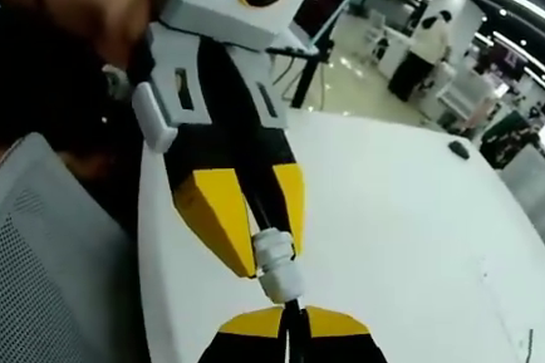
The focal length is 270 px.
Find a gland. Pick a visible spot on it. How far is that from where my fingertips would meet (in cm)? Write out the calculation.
Where the fingertips would meet: at (292, 299), depth ≈ 12.5 cm
Gland: at (278, 261), depth ≈ 10.8 cm
Ahead = object depth − fingertip depth = 10.8 − 12.5 = -1.7 cm
Right of the fingertips ≈ -0.7 cm
Down from the fingertips ≈ -2.7 cm
Distance = √(ahead² + right² + down²) = √((-1.7)² + (-0.7)² + (-2.7)²) = 3.3 cm
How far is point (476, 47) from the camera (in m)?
4.055
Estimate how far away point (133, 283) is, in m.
0.259
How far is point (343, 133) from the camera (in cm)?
59.6
